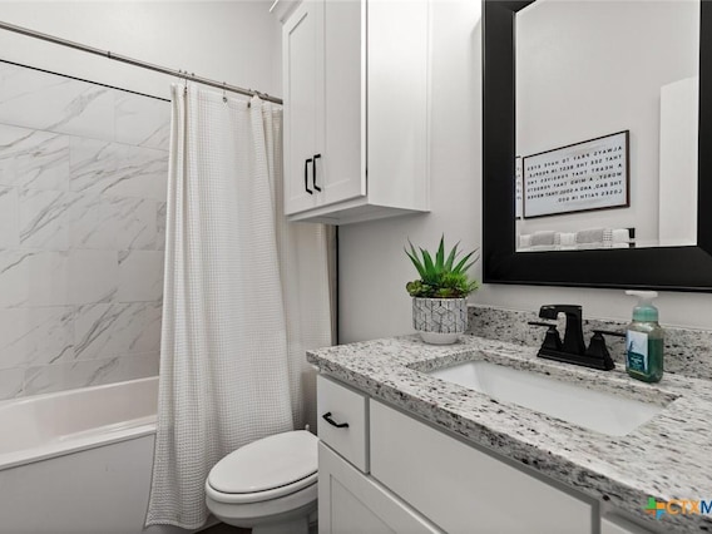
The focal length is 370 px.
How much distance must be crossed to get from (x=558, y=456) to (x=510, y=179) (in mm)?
846

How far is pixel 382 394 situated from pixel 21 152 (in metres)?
2.20

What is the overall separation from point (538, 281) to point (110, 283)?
2141 mm

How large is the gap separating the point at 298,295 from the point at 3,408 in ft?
4.82

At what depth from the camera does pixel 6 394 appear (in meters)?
1.78

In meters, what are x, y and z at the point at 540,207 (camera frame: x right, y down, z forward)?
(0.53, -0.17, 1.06)

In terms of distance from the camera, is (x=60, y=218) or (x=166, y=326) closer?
(x=166, y=326)

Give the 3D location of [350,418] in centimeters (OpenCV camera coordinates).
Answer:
(-1, 35, 87)

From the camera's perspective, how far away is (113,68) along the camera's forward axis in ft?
6.73

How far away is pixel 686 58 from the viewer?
81 centimetres

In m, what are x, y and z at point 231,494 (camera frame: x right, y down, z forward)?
(-0.39, 0.71, 1.15)

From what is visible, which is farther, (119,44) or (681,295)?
(119,44)

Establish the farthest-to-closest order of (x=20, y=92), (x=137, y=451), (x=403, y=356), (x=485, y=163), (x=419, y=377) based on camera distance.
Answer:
1. (x=20, y=92)
2. (x=137, y=451)
3. (x=485, y=163)
4. (x=403, y=356)
5. (x=419, y=377)

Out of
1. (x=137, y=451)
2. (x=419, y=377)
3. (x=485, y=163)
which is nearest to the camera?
(x=419, y=377)

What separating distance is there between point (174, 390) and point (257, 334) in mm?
377

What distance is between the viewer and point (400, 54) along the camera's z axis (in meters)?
1.29

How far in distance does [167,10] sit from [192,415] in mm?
2257

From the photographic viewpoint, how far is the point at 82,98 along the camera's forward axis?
1970mm

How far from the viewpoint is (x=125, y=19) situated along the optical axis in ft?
6.75

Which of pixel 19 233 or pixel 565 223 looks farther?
pixel 19 233

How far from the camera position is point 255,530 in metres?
1.27

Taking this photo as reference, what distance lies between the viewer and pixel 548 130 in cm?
105

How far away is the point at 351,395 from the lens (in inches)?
34.2
